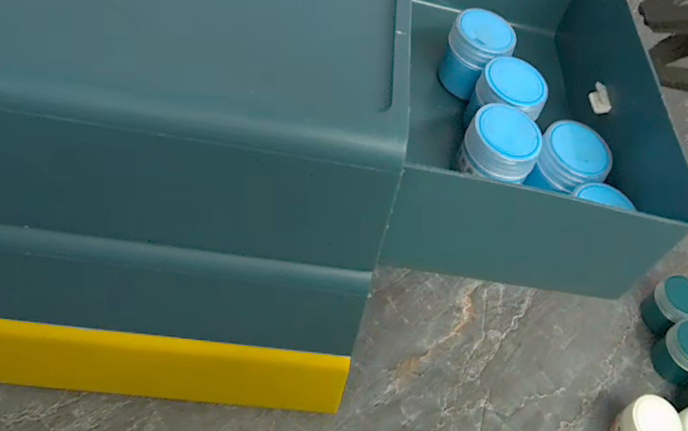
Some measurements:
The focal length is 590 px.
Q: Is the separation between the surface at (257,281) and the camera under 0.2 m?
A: No
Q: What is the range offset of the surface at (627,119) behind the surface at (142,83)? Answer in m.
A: 0.065 m
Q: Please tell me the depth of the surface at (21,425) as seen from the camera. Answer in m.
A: 0.351 m
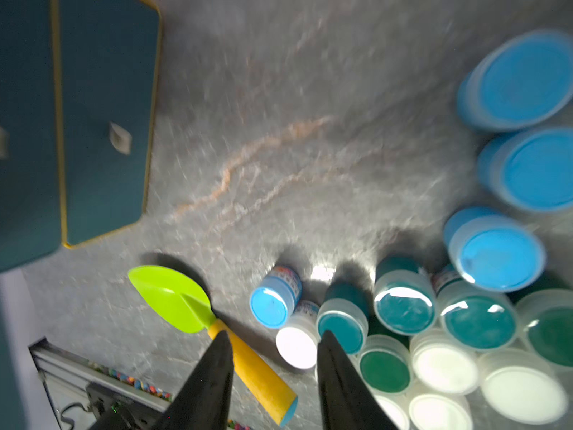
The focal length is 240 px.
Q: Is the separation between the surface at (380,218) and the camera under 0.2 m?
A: Yes
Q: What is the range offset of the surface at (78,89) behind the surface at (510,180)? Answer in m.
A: 0.036 m
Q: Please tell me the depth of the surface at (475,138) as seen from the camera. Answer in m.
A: 0.142 m
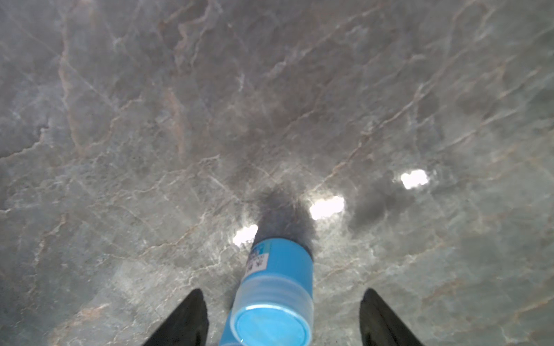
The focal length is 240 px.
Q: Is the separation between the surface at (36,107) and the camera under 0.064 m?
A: No
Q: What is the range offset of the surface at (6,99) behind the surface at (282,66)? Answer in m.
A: 0.022 m
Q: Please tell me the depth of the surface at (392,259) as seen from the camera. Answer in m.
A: 0.115 m
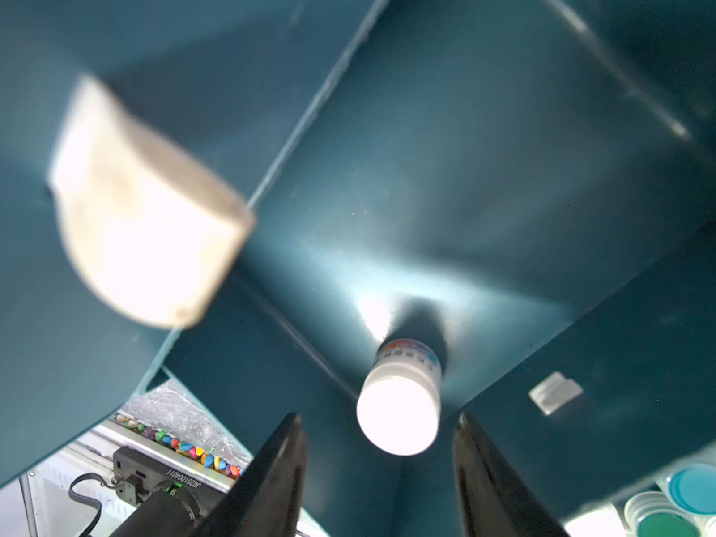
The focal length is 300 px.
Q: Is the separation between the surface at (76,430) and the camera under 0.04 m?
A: No
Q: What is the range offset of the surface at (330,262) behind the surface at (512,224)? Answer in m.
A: 0.031 m
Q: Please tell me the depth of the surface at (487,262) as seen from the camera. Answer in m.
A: 0.129 m
